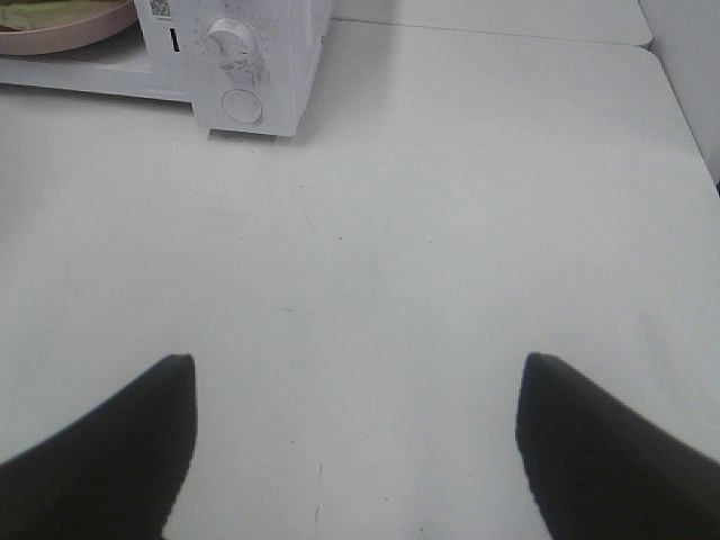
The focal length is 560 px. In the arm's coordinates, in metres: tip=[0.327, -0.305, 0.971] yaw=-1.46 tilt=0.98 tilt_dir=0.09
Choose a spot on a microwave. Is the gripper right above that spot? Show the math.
Microwave: at (239, 59)
Spot straight below the gripper: below the image
Offset right in the image ≈ -0.082 m
Offset up in the image ≈ 0.334 m
Image right, in the arm's axes = (cos(yaw), sin(yaw)) = (cos(-1.46), sin(-1.46)) = (0.111, -0.994)
Image up, in the arm's axes = (-sin(yaw), cos(yaw)) = (0.994, 0.111)
Move = offset right × image right + offset up × image up = -0.082 × (0.111, -0.994) + 0.334 × (0.994, 0.111) = (0.323, 0.119) m
New position = tip + move = (0.327, -0.305) + (0.323, 0.119) = (0.650, -0.186) m
Length of the move = √(0.323² + 0.119²) = 0.344 m
Lined up (within 0.02 m)? 0.344 ≥ 0.02, so no
